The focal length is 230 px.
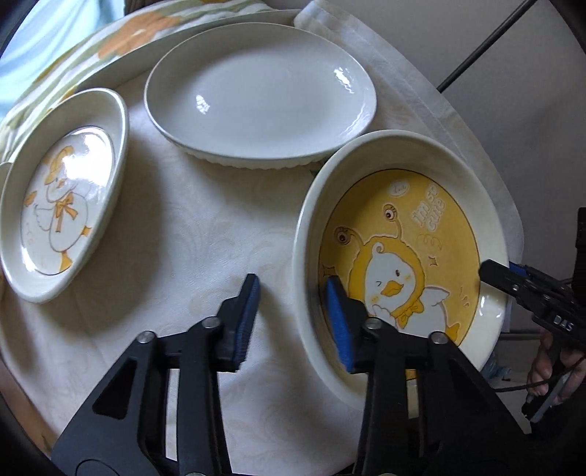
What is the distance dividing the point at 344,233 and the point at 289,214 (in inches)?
1.46

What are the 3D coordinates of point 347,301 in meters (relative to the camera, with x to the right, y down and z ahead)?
(0.023, 0.033, 0.094)

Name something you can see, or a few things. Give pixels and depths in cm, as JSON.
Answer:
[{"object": "white tablecloth", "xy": [190, 234], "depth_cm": 12.8}]

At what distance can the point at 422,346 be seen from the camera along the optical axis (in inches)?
2.57

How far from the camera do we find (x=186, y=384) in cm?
4.6

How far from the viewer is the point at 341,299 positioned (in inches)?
3.75

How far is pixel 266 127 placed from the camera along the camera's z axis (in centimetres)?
15.6

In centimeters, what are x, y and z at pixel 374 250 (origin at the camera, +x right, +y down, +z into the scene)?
(5.3, 1.6, 14.1)

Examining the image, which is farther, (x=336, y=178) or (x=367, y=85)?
(x=367, y=85)

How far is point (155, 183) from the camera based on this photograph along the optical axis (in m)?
0.130

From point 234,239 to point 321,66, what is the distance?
0.576 feet

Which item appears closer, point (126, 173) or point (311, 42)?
point (126, 173)

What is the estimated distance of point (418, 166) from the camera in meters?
0.159

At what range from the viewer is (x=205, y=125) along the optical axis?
14.6 cm

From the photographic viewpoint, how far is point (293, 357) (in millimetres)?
119

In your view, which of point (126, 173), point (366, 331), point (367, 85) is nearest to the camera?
point (366, 331)

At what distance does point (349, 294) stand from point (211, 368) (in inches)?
3.71

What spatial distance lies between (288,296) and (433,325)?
0.109 metres
